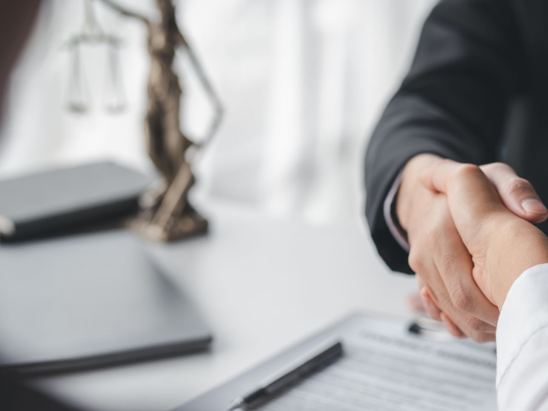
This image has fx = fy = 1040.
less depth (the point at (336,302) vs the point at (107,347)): The point at (107,347)
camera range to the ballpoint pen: 91.6 cm
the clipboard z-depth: 88.7 cm
